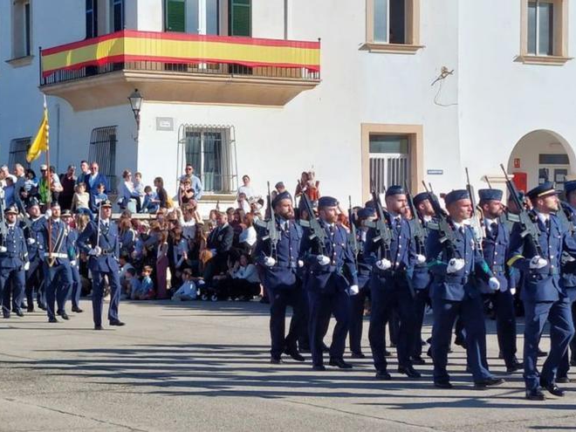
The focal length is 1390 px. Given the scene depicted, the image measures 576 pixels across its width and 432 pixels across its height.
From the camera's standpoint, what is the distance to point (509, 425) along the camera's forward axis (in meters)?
10.9

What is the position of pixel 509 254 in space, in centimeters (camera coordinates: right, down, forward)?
(204, 35, 1277)

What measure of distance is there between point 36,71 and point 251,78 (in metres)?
6.93

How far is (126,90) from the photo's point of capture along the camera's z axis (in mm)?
30018

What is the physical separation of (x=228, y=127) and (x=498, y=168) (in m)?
6.85

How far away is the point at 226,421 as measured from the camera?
1119 cm

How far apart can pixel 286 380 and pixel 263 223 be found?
8.33 ft

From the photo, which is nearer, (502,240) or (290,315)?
(502,240)

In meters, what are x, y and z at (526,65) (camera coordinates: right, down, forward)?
(5.70, -3.59, 33.15)

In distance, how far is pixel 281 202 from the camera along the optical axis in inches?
622

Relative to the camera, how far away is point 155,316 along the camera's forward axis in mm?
22404

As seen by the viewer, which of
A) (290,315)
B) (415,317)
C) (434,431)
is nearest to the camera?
(434,431)

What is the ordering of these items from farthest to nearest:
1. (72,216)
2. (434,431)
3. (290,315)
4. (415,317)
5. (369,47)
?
(369,47) > (72,216) > (290,315) > (415,317) > (434,431)

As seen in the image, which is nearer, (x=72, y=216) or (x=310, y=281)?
(x=310, y=281)

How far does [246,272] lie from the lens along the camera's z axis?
25.4 metres

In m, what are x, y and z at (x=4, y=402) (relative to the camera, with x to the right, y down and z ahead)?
(-2.48, 1.64, 12.26)

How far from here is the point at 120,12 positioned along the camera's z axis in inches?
1215

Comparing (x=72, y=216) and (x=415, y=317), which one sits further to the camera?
(x=72, y=216)

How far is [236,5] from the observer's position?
30.3 metres

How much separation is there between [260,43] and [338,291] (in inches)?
621

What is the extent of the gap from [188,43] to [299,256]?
14.8 meters

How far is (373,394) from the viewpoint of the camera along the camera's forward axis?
12.8 m

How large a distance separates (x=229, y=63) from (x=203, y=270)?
18.2 feet
